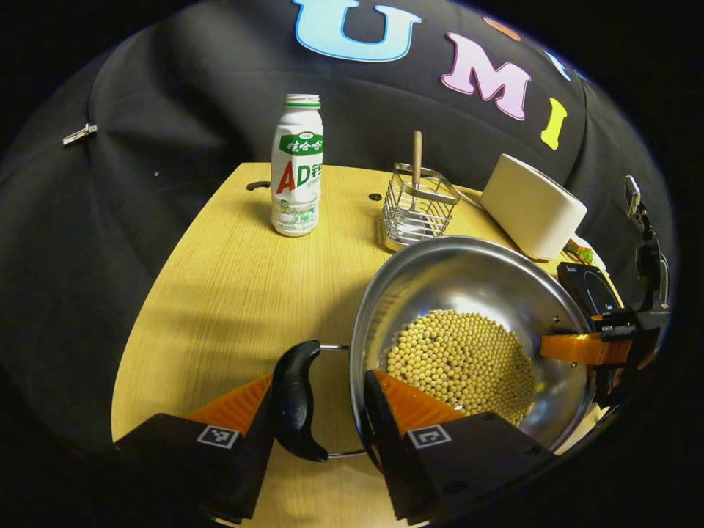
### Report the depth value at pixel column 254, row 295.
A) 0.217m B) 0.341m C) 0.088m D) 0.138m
A)

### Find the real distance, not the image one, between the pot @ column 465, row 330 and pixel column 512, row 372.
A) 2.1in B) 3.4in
B)

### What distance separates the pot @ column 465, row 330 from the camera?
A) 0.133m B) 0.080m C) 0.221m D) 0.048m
C)

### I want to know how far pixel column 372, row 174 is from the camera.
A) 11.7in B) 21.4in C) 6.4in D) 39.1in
B)

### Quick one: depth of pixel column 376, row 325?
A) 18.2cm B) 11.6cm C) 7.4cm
A)

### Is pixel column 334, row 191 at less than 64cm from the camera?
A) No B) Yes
B)

